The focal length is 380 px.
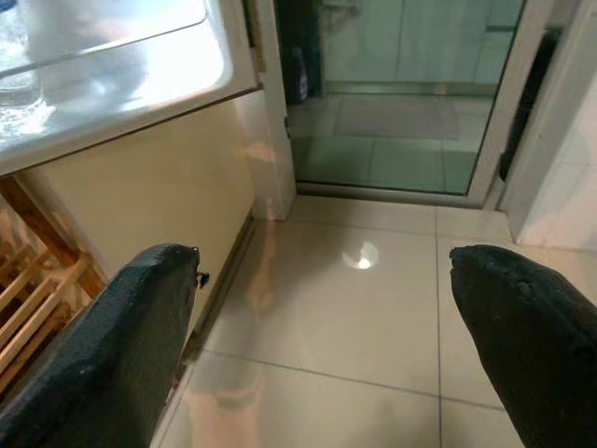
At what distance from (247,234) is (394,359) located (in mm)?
522

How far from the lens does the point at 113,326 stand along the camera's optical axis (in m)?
0.061

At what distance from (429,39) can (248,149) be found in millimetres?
530

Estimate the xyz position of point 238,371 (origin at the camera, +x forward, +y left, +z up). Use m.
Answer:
(0.865, 0.135, -0.350)

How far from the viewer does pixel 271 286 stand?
1.015 m

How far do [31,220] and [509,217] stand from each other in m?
1.123

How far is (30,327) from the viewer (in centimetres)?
50.8

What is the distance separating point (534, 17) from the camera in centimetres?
80.4

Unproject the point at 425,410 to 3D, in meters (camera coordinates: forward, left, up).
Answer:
(0.798, -0.271, -0.404)

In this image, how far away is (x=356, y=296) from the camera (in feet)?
3.171

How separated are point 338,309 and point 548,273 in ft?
2.951

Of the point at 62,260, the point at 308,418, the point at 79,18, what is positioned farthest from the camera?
the point at 308,418

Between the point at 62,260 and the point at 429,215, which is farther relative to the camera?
the point at 429,215

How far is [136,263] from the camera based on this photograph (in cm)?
8.3

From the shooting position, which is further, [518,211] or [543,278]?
[518,211]

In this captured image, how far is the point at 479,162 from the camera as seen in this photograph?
1.057 meters

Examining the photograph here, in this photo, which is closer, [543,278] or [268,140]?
[543,278]

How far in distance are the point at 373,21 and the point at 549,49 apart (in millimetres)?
402

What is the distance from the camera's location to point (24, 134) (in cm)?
34.8

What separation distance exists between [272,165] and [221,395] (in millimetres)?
582

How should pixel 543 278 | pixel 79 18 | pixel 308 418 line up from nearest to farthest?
pixel 543 278 < pixel 79 18 < pixel 308 418

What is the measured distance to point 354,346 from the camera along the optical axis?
2.895 ft

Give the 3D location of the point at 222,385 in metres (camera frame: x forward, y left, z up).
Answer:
(0.850, 0.168, -0.375)
